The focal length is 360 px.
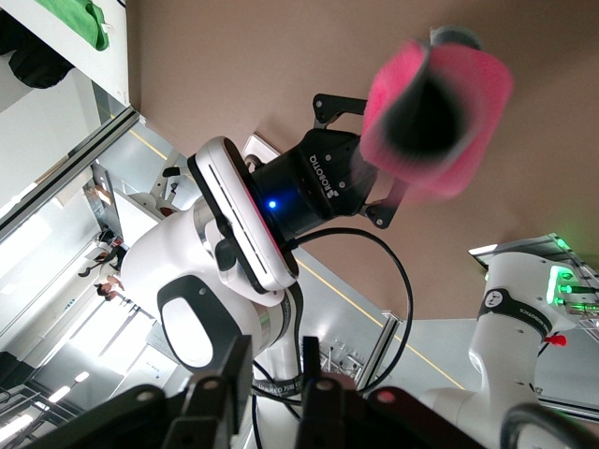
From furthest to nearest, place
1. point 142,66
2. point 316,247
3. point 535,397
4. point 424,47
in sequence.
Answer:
point 316,247 → point 142,66 → point 535,397 → point 424,47

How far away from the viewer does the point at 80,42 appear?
1.012 meters

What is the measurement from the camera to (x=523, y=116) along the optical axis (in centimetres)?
51.9

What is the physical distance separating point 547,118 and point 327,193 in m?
0.380

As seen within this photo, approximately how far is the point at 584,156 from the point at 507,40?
8.22 inches

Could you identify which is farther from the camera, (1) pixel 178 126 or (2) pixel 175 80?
(1) pixel 178 126

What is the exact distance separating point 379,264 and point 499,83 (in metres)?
0.899

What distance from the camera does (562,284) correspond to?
0.697 metres

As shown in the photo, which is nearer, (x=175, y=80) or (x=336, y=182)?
(x=336, y=182)

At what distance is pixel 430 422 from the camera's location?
0.098 metres

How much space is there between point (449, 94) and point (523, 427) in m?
0.180

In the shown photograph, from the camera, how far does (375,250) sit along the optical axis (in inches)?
40.85

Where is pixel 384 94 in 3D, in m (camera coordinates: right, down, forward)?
(0.055, -0.088, 0.242)

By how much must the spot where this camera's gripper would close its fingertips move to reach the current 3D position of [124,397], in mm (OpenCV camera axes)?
(-43, -7, -54)

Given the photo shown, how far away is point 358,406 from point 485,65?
21.2 cm

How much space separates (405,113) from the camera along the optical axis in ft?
0.742

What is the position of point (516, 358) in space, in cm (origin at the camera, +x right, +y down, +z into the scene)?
(36.1, 22.4, 60.4)

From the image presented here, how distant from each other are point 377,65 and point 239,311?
0.440m

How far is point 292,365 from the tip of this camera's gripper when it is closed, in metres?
0.382

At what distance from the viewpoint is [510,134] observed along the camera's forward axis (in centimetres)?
54.9

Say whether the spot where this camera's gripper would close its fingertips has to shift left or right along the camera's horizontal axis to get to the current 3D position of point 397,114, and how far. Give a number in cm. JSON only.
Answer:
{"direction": "right", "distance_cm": 7.1}

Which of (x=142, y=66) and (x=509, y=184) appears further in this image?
(x=142, y=66)

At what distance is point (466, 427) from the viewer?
59.0cm

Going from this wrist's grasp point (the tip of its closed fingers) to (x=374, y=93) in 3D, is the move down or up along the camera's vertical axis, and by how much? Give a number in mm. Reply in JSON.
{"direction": "up", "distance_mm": 155}

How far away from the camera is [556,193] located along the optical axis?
587mm

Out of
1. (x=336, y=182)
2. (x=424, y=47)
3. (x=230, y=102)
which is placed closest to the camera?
(x=424, y=47)

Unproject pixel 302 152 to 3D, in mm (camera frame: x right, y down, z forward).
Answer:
(1, -69, 342)
